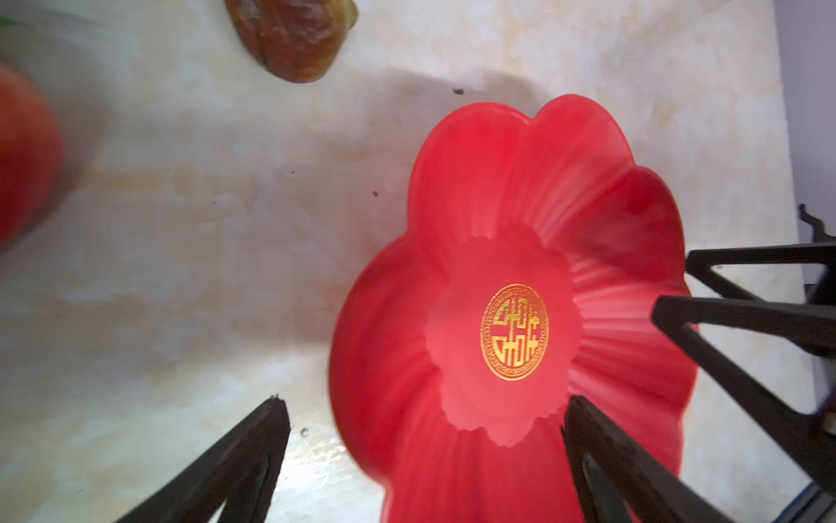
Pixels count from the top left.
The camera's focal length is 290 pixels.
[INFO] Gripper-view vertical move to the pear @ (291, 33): up
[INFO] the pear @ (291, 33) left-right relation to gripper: left
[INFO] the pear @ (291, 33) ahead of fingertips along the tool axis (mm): 82
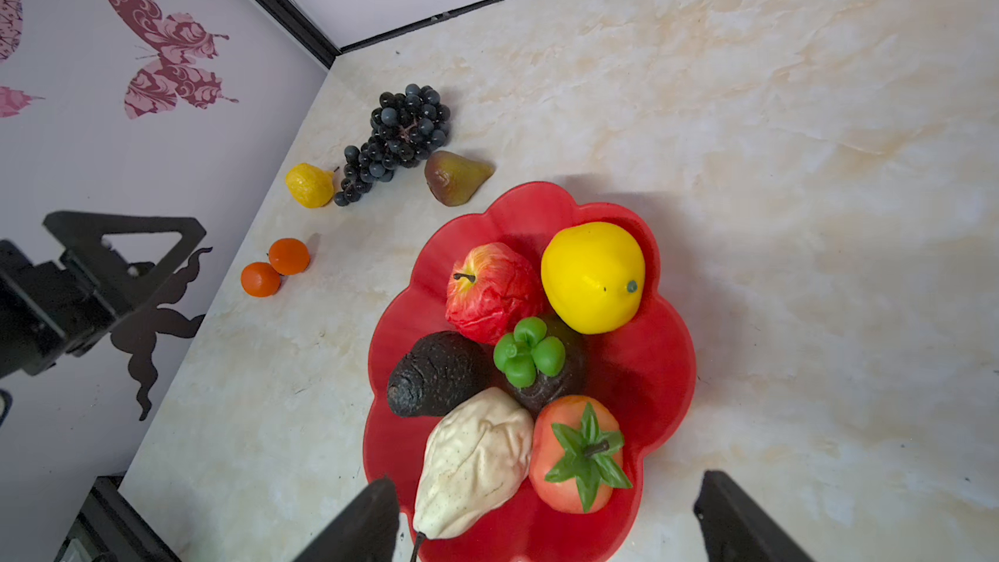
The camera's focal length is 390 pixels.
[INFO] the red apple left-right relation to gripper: left
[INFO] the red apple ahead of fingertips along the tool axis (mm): 178
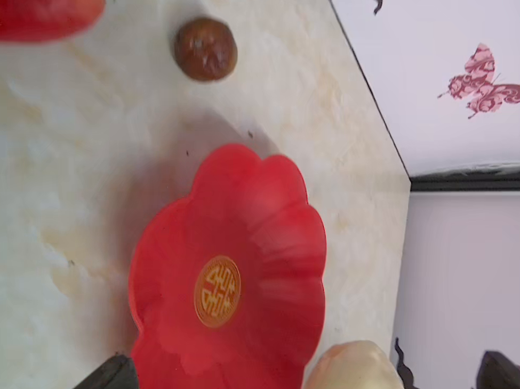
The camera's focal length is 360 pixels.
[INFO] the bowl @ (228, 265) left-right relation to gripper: left
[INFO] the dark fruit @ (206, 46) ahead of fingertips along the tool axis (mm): 239
